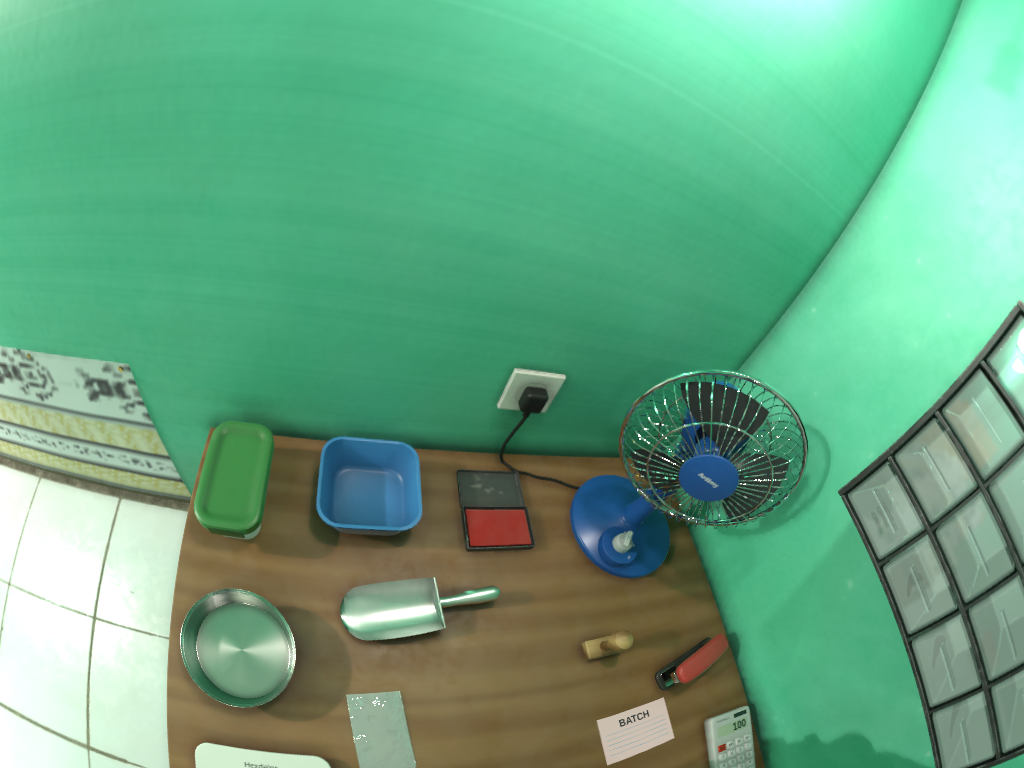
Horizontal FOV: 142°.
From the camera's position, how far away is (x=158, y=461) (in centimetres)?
60.3

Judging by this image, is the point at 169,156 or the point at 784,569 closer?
the point at 169,156

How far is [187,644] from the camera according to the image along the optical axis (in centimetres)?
31.4

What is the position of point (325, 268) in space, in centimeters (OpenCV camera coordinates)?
(-21.0, -13.0, 42.1)

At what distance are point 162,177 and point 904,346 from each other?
93.7 cm

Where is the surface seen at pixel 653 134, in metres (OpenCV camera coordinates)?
(0.150, -0.264, 0.366)

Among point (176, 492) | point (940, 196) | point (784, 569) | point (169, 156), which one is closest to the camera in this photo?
point (169, 156)

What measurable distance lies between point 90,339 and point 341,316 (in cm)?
42.7

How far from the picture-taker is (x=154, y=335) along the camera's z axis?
41.7 cm

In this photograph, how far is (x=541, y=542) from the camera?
0.635 metres

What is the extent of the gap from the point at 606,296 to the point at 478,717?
0.581 metres

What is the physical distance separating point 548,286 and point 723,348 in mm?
357

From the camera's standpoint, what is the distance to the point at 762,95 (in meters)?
0.329

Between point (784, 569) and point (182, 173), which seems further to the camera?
point (784, 569)

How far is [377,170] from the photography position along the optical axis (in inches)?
13.91

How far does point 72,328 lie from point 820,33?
106.9 centimetres

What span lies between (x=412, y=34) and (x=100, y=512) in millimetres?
1120

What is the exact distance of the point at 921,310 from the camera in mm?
365

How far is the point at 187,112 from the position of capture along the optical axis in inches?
9.78

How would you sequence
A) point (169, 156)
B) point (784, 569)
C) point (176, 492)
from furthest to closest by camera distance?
point (176, 492)
point (784, 569)
point (169, 156)

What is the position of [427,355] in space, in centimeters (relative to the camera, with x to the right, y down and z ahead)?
(-11.4, -3.8, 54.7)

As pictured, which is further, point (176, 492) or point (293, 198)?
point (176, 492)

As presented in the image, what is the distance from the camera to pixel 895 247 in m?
0.398
